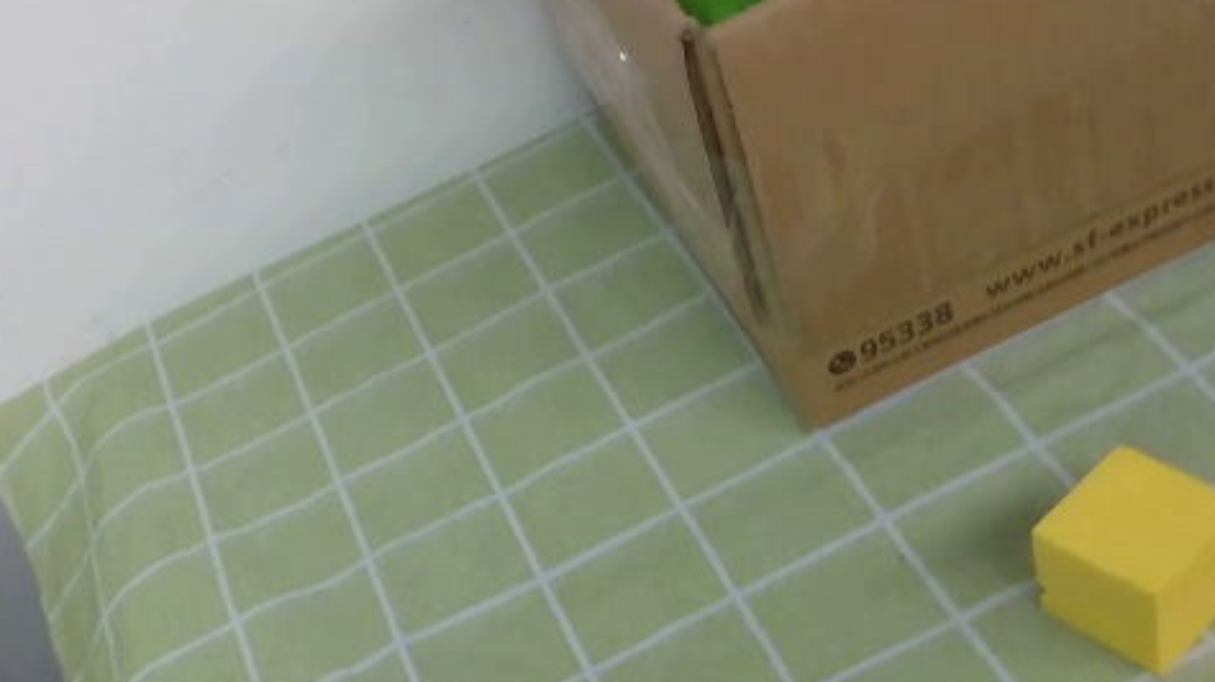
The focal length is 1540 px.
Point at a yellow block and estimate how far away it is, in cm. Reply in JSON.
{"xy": [1141, 555], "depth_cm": 38.3}
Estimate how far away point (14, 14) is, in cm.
55.1
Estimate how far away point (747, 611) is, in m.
0.454
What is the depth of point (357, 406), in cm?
56.6
